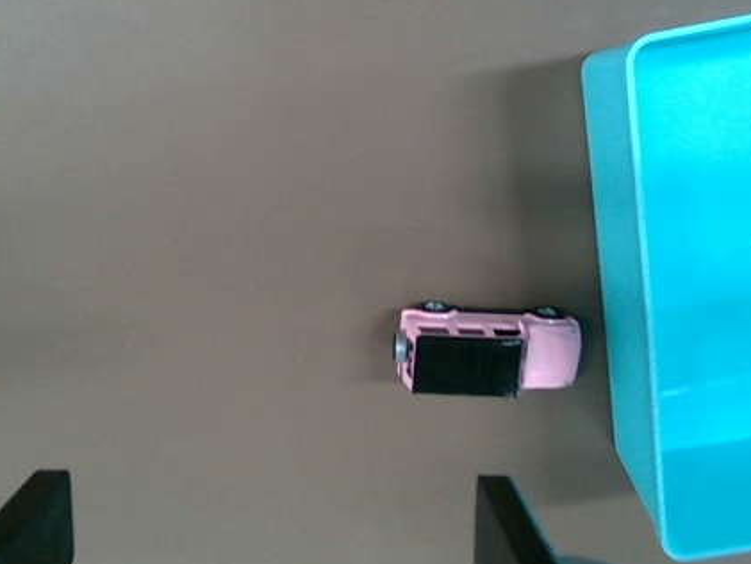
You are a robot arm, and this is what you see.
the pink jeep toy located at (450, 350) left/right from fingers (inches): right: 3.8
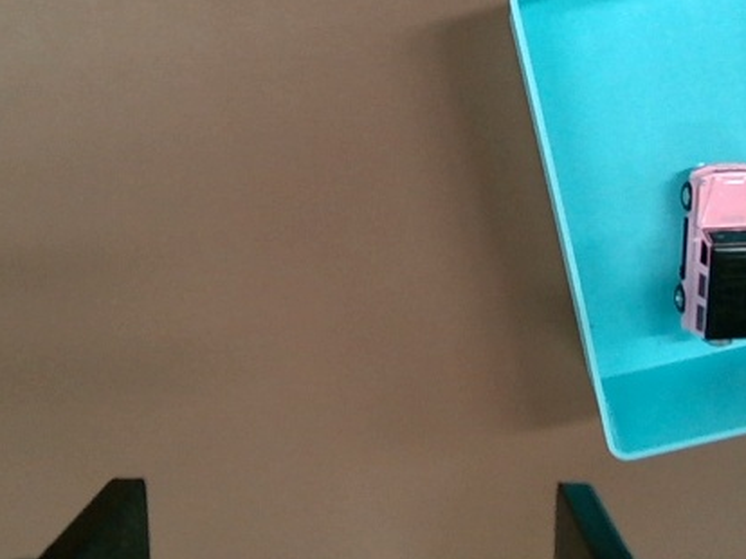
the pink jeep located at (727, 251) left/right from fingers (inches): right: 9.4
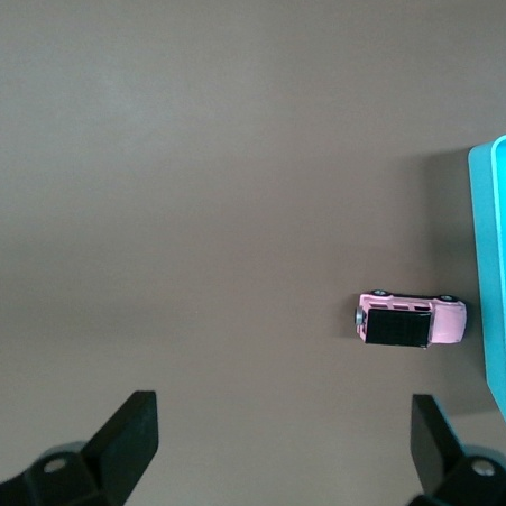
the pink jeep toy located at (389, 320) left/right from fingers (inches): right: 3.7
